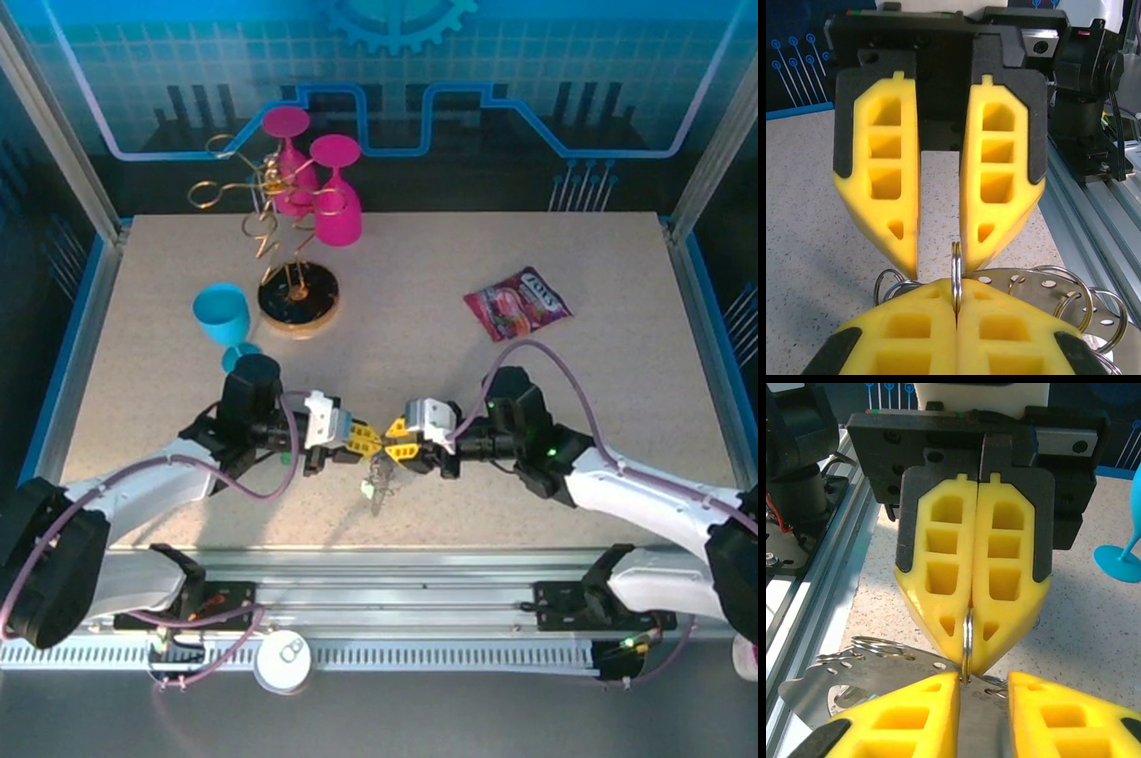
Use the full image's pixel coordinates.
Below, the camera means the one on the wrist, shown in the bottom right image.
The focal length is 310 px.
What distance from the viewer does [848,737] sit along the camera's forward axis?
0.06 meters

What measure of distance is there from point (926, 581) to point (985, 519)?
28mm

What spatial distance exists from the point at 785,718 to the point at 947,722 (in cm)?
23.0

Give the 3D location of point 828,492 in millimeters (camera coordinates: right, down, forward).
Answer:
(-173, -110, 442)

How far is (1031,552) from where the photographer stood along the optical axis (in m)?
0.10

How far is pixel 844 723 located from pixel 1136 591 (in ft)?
1.31

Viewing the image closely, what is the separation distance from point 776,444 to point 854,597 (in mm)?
158

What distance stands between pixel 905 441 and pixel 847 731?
0.324 feet

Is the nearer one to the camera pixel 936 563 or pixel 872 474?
pixel 936 563

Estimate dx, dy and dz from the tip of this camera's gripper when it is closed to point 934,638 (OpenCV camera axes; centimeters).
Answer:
(-1.5, -1.4, 0.4)

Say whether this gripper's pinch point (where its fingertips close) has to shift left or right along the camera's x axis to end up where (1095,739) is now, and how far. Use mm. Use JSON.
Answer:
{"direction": "right", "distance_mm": 18}

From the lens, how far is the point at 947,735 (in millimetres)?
66

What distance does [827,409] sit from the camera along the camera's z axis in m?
0.32

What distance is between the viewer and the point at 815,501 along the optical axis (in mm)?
367

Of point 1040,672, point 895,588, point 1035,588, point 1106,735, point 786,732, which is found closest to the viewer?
point 1106,735

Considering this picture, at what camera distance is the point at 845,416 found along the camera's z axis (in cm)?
61.8

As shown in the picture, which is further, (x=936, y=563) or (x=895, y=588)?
(x=895, y=588)

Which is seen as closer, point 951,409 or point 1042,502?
point 1042,502

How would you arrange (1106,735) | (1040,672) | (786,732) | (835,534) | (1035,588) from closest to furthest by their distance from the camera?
(1106,735), (1035,588), (786,732), (1040,672), (835,534)

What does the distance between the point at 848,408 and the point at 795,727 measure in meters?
0.57

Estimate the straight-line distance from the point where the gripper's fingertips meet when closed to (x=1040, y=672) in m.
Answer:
0.21

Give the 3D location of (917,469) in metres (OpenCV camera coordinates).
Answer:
(-0.012, -0.036, 0.109)

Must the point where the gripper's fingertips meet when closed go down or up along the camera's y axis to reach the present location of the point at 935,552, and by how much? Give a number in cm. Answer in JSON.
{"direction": "up", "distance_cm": 4.1}

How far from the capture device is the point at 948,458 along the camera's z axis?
0.11 meters

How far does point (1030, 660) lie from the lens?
0.29 metres

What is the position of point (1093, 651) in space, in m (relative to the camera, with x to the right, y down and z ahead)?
(0.143, 0.084, 0.300)

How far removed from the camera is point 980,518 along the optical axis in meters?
0.10
